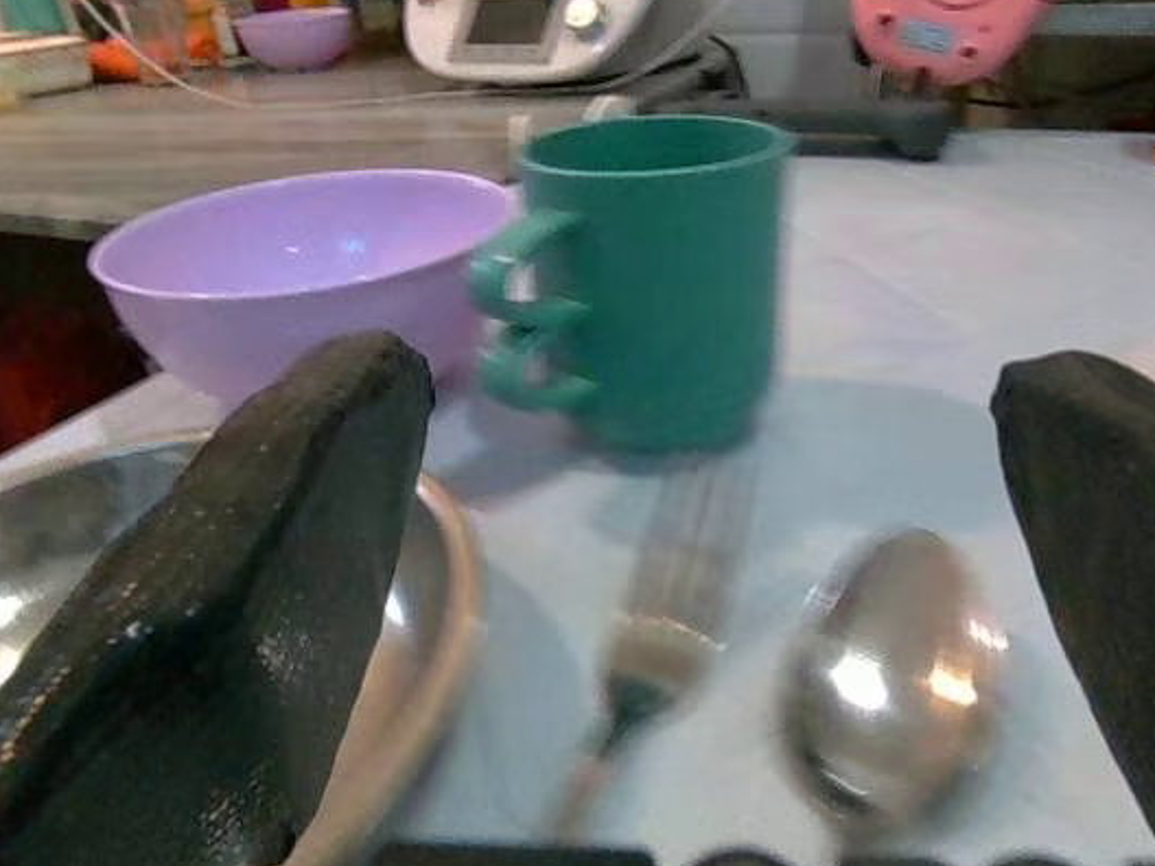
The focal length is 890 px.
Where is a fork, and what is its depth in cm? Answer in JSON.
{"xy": [668, 626], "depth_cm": 20.2}
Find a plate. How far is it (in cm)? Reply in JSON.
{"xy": [12, 541], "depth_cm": 22.0}
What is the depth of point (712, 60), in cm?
95.4
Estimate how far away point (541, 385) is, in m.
0.24
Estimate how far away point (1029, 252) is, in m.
0.42
